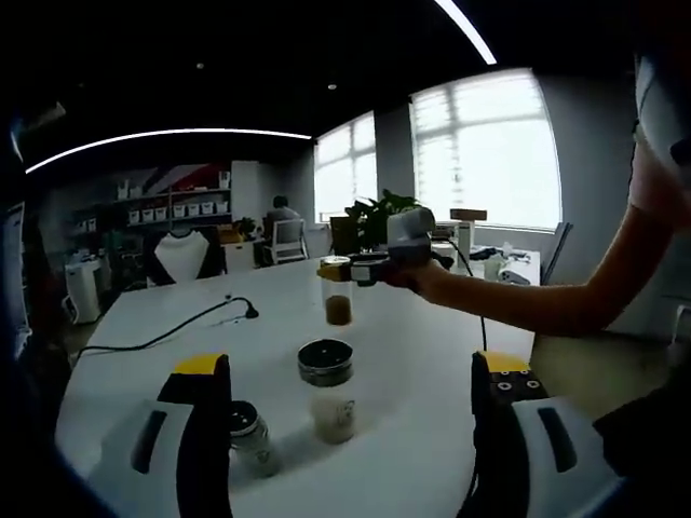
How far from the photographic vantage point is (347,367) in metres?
0.189

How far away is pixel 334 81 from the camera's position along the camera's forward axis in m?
2.111

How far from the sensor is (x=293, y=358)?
37.8cm

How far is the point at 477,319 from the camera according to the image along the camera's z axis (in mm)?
487

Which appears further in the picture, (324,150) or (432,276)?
(324,150)

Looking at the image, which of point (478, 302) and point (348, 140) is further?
point (348, 140)

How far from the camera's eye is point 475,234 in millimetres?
2141

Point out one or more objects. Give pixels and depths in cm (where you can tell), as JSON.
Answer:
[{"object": "black cable", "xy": [174, 330]}, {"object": "white table", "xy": [432, 356], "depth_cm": 36.7}, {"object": "small bottle", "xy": [251, 434], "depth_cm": 13.2}]

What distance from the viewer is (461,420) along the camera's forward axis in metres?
0.209

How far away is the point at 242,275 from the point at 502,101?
109.63 inches

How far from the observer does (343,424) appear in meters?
0.195

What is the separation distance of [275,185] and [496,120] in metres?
4.776

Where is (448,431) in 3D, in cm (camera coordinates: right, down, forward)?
(11.6, 21.2, 19.6)

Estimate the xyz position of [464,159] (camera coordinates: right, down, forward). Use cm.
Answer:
(122.9, -106.9, 211.6)

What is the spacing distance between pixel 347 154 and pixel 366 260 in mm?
3598

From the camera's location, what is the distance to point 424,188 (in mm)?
2581

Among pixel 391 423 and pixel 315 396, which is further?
pixel 391 423

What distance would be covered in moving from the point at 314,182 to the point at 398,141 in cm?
213.5
